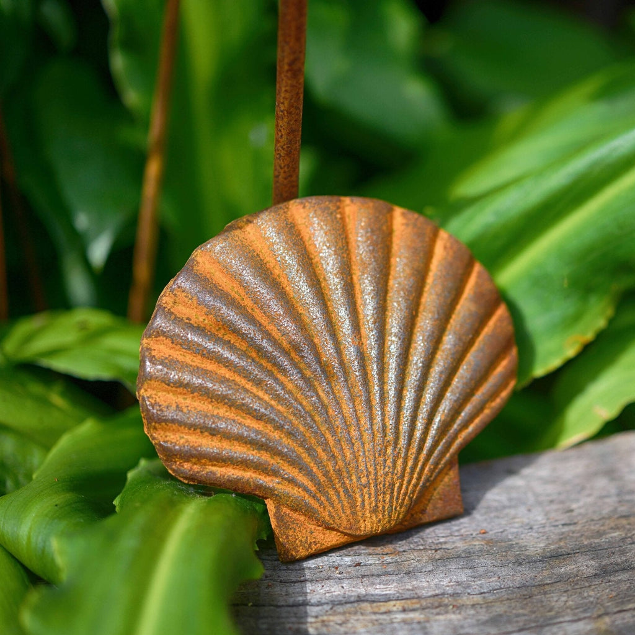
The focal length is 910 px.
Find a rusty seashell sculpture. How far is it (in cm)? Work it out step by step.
Location: (328, 369)
Opposite edges: (137, 392), (513, 343)
Size in the image = sqrt((513 - 137)^2 + (392 - 343)^2) = 379 px
Physical size: about 11.0 cm
Depth = focal length * physical size / size in the image = 910 * 11.0 / 379 = 26.4 cm
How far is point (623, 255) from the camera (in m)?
0.32
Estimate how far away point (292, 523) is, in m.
0.26
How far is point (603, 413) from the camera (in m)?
0.32
